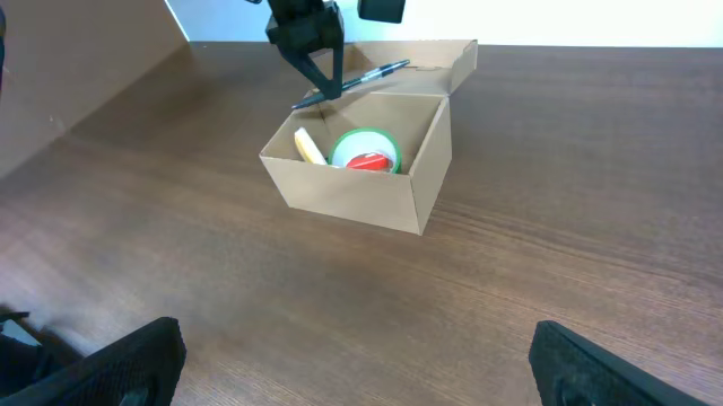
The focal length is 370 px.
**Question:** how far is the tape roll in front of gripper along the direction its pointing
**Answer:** Roughly 38.9 cm

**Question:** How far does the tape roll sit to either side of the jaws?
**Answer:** 0.9 cm to the right

